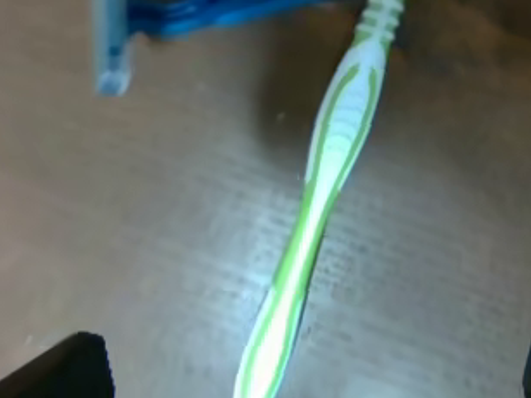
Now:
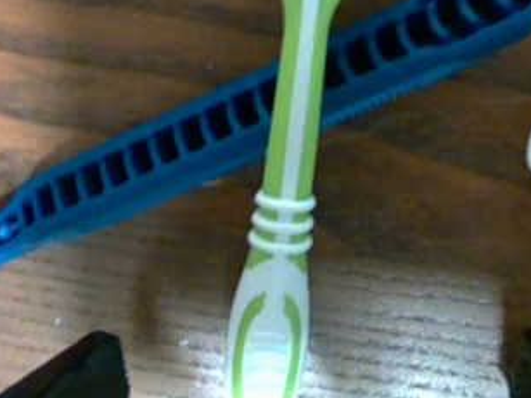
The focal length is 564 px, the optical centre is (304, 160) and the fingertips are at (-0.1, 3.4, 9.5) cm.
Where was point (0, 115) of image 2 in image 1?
out of view
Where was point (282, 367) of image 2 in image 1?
[360, 112]
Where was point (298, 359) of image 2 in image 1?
[370, 112]
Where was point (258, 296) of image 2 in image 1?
[355, 65]
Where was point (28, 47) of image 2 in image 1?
out of view
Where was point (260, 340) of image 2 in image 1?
[351, 92]
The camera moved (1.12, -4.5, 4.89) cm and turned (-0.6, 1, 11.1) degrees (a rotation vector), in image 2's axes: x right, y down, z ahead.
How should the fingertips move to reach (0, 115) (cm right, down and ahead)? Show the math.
Same point in image 1: out of view, so can't triangulate
Depth by eye ≈ 9.5 cm
Right of the camera = (x - centre x) · depth / focal length = (0 - 304) · 9.5 / 564 = -5.1 cm
Down from the camera = (y - centre y) · depth / focal length = (115 - 160) · 9.5 / 564 = -0.8 cm
Offset = (right, down, depth) - fingertips = (-5.1, -0.8, 9.5) - (-0.1, 3.4, 9.5) = (-5.0, -4.2, 0.0) cm
Between the fingers? no
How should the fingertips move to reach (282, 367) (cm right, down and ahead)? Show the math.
Same point in image 1: (360, 112)
Lens distortion: small
With the camera's turn undone = (360, 112) rotated by (0.6, -1, -11.1) degrees = (339, 97)
Disparity in y = 97 - 367 = -270 px
Pixels from centre = 97 - 160 = -63 px
Depth = (focal length · move down - pixels from centre · move ahead) / disparity = (564 · (-4.5) - (-63) · 4.89) / (-270) = (-2538 - (-308.07)) / (-270) = -2229.93 / (-270) = 8.3 cm
Right of the camera = (x - centre x) · depth / focal length = (282 - 304) · 8.3 / 564 = -0.3 cm
Down from the camera = (y - centre y) · depth / focal length = (367 - 160) · 8.3 / 564 = 3.0 cm
Offset = (right, down, depth) - fingertips = (-0.3, 3.0, 8.3) - (-0.1, 3.4, 9.5) = (-0.2, -0.4, -1.2) cm
Between the fingers? yes
